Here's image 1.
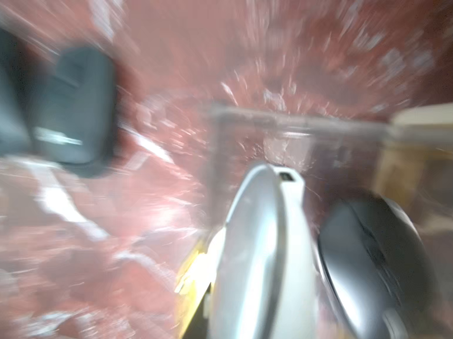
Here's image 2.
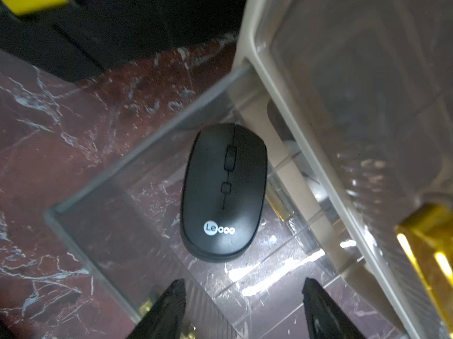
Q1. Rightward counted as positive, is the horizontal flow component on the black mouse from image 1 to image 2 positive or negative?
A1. positive

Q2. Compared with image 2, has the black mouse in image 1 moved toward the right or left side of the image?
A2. left

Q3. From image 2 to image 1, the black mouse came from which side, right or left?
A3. right

